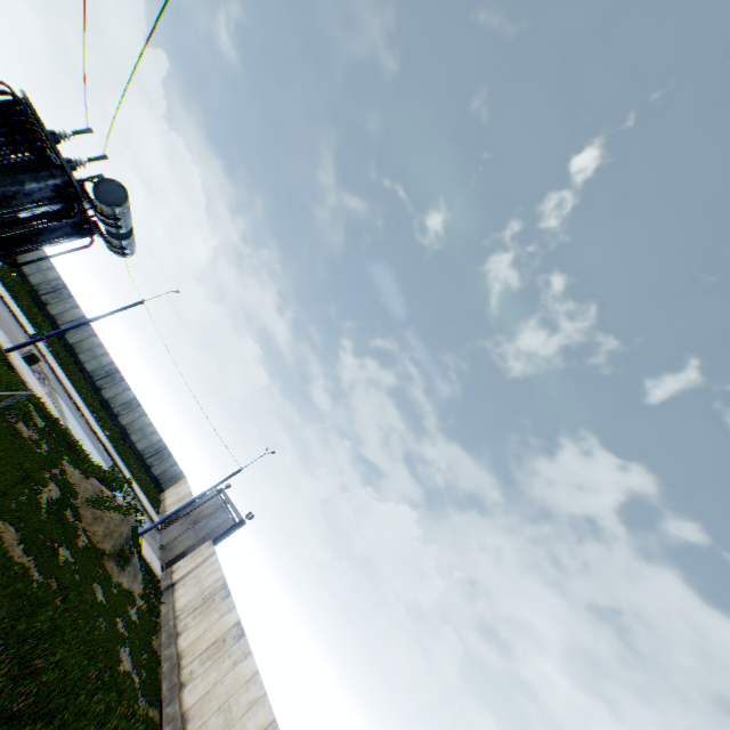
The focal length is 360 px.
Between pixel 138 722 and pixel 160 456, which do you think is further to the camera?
pixel 160 456

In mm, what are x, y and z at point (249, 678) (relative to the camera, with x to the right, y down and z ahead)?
(-4483, 12123, 14133)

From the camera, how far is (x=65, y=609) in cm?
1219

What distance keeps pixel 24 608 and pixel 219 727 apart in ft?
25.4

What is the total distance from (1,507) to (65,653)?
5.16 meters

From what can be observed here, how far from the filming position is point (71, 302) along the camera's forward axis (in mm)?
42281

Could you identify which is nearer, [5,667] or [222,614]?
[5,667]

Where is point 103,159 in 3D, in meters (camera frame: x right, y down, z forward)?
(-7.20, -5.66, 10.04)

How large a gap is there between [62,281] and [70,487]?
118ft

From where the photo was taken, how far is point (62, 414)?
2575cm

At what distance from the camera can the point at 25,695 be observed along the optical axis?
29.2ft

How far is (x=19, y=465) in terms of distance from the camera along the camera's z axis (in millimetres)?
14406

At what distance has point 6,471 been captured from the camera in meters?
13.3

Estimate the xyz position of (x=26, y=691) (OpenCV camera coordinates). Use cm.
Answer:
(-795, 768, 858)

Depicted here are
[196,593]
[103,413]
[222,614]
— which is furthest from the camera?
[103,413]

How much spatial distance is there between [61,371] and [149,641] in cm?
2558

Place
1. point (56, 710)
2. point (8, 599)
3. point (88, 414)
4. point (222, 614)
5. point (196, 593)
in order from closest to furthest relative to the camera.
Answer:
point (56, 710)
point (8, 599)
point (222, 614)
point (196, 593)
point (88, 414)

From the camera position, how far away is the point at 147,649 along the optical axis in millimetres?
16547

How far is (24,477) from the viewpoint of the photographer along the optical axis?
14.2m

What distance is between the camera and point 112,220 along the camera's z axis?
396 inches

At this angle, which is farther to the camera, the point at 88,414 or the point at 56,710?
the point at 88,414

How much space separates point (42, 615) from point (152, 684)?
23.7ft

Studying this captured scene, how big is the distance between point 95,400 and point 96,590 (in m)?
30.5
